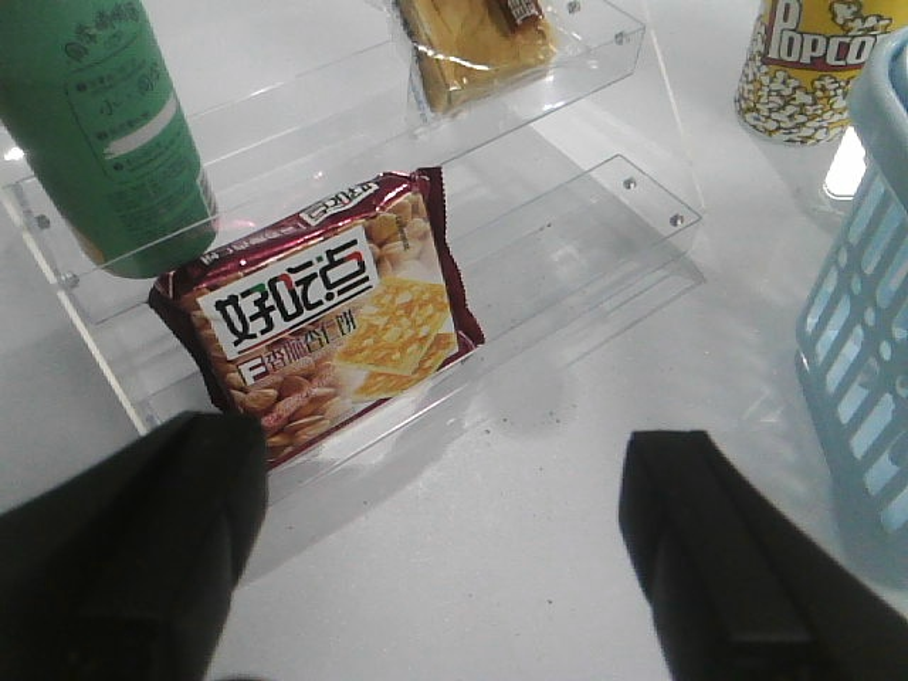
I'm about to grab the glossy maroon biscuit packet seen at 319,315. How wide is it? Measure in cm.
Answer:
13.4 cm
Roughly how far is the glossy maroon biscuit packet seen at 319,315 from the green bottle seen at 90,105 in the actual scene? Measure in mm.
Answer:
127 mm
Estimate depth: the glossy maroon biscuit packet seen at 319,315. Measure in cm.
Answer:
32.9 cm
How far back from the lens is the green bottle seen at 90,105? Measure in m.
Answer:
0.260 m
